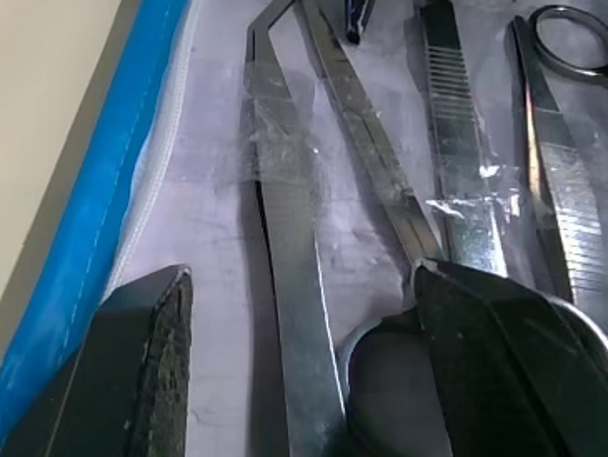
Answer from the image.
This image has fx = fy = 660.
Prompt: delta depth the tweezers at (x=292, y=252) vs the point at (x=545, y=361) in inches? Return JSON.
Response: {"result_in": 1.6}

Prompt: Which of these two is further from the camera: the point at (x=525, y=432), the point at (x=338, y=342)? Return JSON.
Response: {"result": "point at (x=338, y=342)"}

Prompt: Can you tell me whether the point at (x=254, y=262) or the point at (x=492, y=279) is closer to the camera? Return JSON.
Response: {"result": "point at (x=492, y=279)"}

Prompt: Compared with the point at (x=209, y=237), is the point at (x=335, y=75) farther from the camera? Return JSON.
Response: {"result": true}

